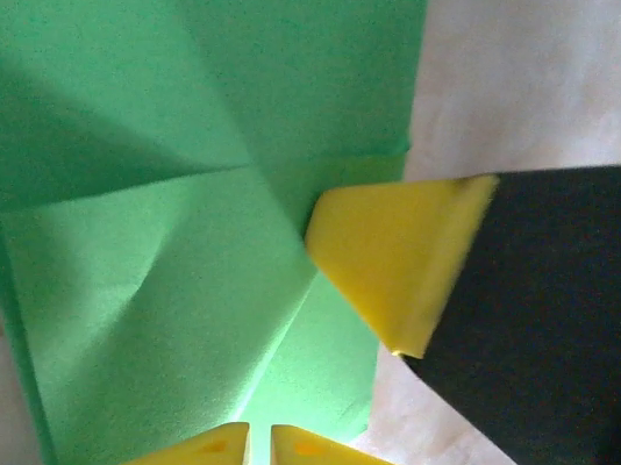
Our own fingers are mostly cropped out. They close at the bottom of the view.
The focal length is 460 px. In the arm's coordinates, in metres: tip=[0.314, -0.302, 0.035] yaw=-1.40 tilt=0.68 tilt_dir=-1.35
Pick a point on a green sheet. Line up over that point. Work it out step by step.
Green sheet: pixel (168, 309)
Going straight down, the gripper lands at: (211, 400)
Error right in the image ≈ -0.009 m
Error up in the image ≈ 0.027 m
Image right, in the arm's axes = (cos(yaw), sin(yaw)) = (cos(-1.40), sin(-1.40)) = (0.170, -0.985)
Image up, in the arm's axes = (-sin(yaw), cos(yaw)) = (0.985, 0.170)
Move = error right × image right + error up × image up = -0.009 × (0.170, -0.985) + 0.027 × (0.985, 0.170) = (0.025, 0.013) m
Target = tip + move = (0.314, -0.302) + (0.025, 0.013) = (0.339, -0.289) m
Distance to move = √(0.025² + 0.013²) = 0.028 m
Lined up already (within 0.02 m)? 0.028 ≥ 0.02, so no
